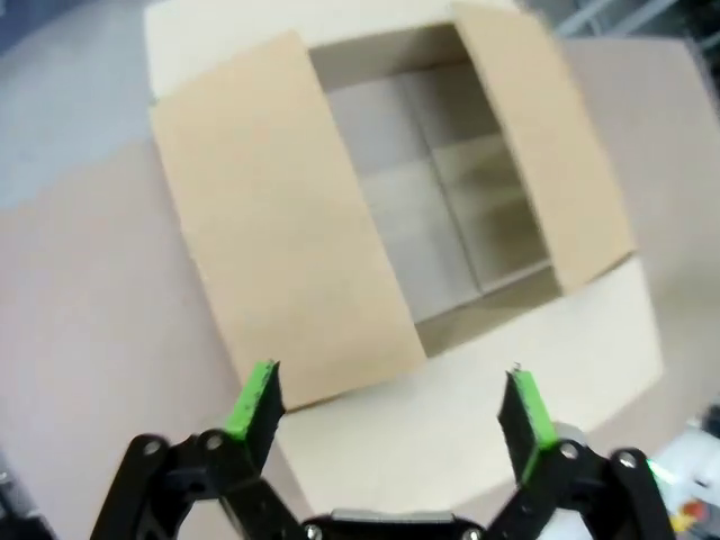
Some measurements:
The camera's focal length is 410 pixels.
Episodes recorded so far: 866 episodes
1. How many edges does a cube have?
12 edges
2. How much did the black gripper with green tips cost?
Can't tell from the photo
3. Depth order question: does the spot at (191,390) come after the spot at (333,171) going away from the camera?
Yes
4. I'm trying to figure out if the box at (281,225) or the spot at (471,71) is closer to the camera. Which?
The box at (281,225) is in front.
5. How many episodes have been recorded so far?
866 episodes
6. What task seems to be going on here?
Handling a cardboard box's flaps
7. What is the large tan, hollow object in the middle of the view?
It is a cardboard box.
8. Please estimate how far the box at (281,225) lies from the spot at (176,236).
6.5 inches
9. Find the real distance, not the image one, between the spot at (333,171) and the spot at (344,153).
Straight line: 0.5 inches.
